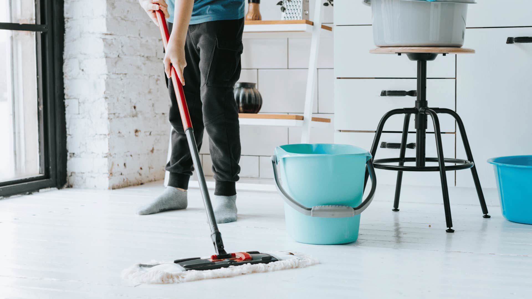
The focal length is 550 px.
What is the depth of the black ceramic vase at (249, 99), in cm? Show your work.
Opposite edges: (248, 82), (248, 113)
Real span ≈ 14.2 cm
Apparent span = 113 − 82 = 31 px
Distance = focal length × real span / apparent span = 550 × 14.2 / 31 = 251.9 cm
